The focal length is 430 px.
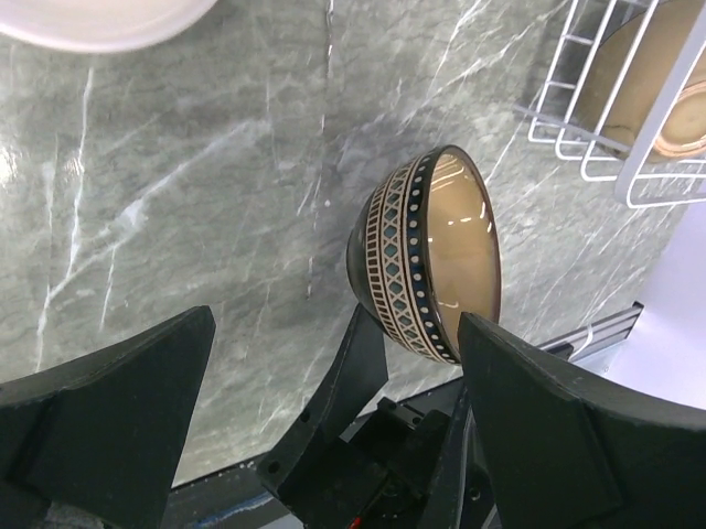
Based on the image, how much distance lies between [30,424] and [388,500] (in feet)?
0.70

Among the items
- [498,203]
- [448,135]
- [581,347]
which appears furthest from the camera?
[581,347]

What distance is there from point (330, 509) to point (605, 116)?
0.944ft

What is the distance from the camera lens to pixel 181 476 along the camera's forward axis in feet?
1.22

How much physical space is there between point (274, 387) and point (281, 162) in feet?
0.65

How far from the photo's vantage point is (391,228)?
0.613ft

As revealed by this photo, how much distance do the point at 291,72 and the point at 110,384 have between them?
0.667 feet

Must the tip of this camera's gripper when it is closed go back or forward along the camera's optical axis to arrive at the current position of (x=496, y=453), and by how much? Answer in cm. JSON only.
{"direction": "back", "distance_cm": 4.0}

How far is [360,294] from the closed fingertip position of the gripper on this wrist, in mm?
66

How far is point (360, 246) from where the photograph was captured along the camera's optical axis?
0.21 m

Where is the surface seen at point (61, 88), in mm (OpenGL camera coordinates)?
(-131, 81, -193)

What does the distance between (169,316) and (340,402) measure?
0.413ft

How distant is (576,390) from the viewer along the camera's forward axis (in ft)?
0.26

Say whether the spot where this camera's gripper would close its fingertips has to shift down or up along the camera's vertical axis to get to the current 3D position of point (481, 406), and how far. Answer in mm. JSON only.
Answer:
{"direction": "down", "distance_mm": 22}

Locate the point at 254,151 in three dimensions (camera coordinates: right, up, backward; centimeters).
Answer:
(-5.7, 6.8, -25.3)

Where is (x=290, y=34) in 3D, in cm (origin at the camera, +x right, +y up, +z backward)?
(-3.3, 12.5, -23.0)

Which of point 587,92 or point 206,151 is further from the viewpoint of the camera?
point 587,92

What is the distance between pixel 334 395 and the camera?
0.25 metres

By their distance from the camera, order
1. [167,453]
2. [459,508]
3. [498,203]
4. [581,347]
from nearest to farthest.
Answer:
[167,453], [459,508], [498,203], [581,347]

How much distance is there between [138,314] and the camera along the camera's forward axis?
271mm

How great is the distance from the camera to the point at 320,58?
245mm

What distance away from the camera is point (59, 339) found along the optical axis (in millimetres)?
254

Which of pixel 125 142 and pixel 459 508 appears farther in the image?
pixel 125 142

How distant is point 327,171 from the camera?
0.936 ft

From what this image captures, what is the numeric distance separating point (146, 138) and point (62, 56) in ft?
0.16

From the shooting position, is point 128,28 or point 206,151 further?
point 206,151

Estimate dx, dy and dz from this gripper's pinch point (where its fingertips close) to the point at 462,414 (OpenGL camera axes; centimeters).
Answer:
(5.8, -5.2, -5.3)
